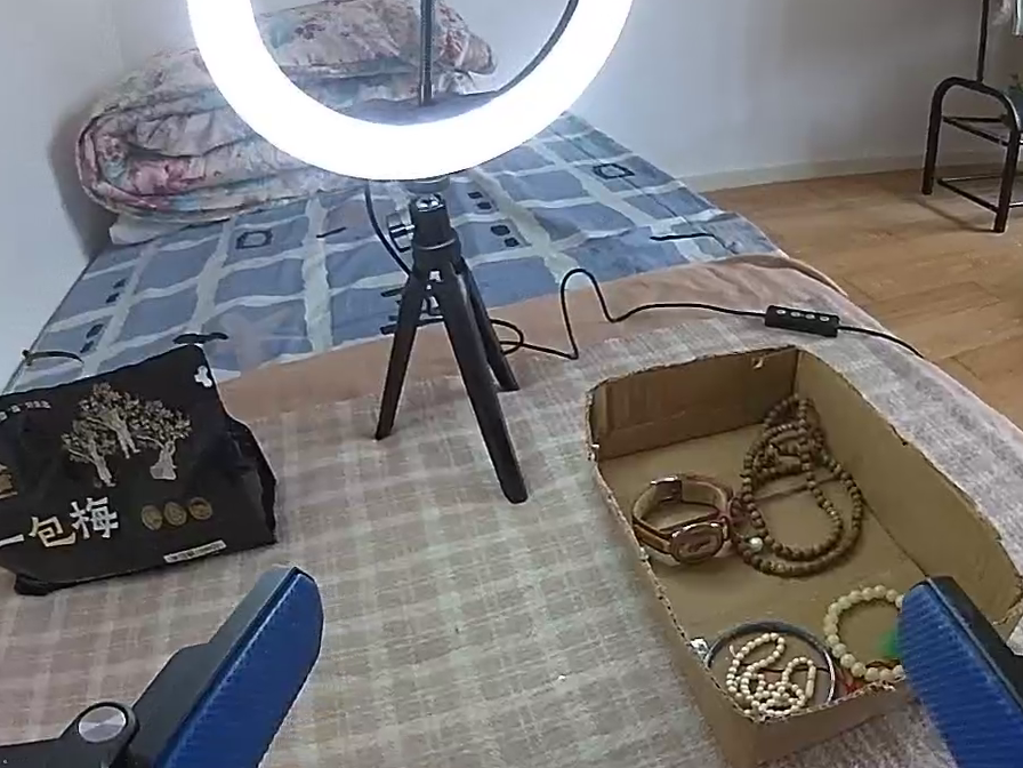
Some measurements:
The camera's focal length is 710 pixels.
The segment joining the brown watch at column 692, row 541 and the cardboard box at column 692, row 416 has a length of 120 mm.
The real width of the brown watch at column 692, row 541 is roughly 60 mm.
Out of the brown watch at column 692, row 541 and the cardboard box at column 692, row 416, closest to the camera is the brown watch.
